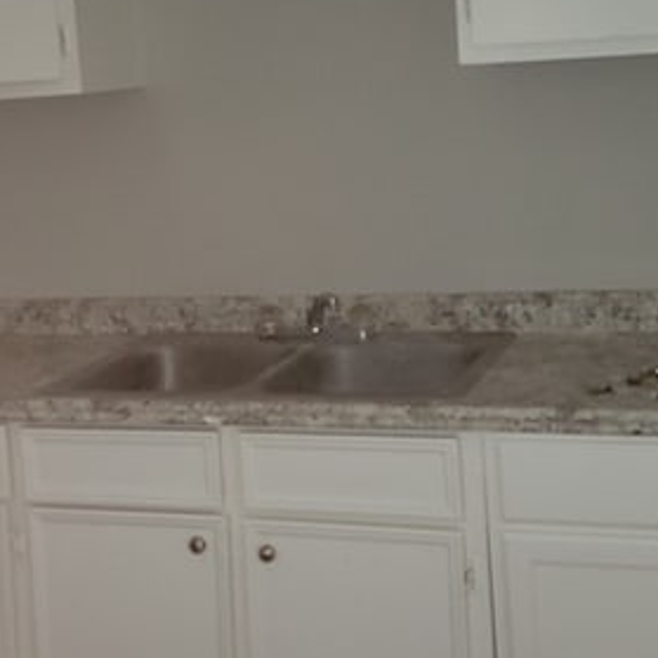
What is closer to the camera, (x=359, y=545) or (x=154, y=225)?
(x=359, y=545)

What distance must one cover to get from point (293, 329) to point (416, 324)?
0.26 m

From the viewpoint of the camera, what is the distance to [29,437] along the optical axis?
2649 mm

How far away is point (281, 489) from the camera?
2.51 m

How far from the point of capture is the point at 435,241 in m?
2.95

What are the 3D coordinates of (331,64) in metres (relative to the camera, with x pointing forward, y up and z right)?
(2.94, 0.55, 0.01)

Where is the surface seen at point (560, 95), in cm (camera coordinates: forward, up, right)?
(280, 46, 46)

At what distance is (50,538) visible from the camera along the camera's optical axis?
266cm

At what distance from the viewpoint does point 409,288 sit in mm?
2982

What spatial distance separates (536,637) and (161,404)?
76 cm

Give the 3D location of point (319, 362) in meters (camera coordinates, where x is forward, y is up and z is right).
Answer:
(2.93, -0.07, -0.02)

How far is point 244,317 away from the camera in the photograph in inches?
122

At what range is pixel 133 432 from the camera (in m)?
2.58

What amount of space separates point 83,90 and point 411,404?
3.12 ft

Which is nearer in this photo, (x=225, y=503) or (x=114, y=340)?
(x=225, y=503)

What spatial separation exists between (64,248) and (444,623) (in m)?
1.28

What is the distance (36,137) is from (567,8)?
1.31 m

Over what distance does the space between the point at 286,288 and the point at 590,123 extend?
734mm

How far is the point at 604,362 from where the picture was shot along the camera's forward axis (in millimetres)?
2618

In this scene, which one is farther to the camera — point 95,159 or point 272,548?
point 95,159

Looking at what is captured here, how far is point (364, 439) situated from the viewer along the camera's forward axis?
2448 millimetres
